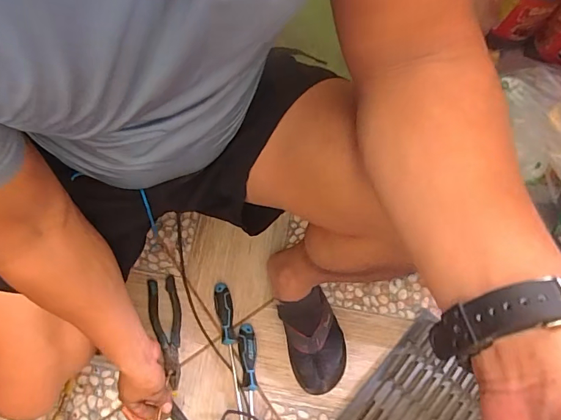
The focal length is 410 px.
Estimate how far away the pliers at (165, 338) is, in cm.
75.7
